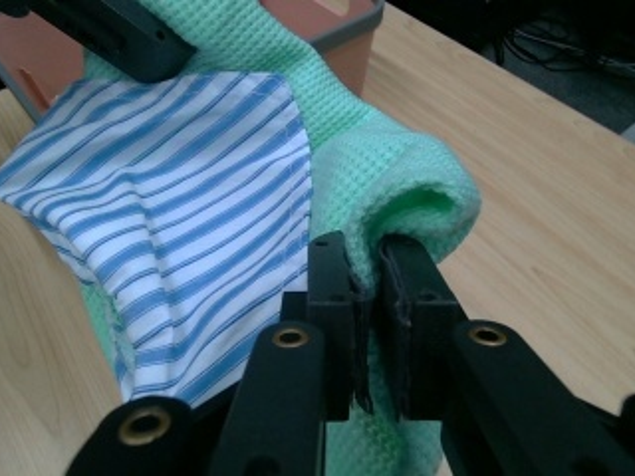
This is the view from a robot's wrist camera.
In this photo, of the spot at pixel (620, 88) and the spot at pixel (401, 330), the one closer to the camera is the spot at pixel (401, 330).
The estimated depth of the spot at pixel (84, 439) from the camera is 23 centimeters.
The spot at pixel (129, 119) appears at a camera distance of 12 centimeters.
